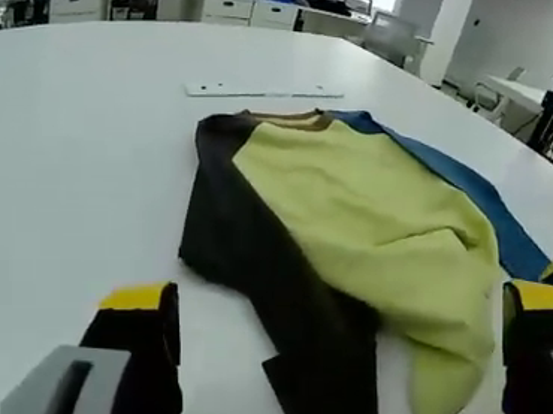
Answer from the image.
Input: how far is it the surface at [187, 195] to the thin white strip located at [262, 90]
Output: 11.3 in
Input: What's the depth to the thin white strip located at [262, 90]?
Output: 19.4 in
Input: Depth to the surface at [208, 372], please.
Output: 6.4 in
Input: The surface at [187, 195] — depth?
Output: 10.8 in
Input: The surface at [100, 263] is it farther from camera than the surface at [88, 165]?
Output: No
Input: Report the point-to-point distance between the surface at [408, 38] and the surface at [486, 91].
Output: 37.1 in
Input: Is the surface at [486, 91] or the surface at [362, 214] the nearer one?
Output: The surface at [362, 214]
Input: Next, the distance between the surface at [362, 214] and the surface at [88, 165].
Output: 10.6 in
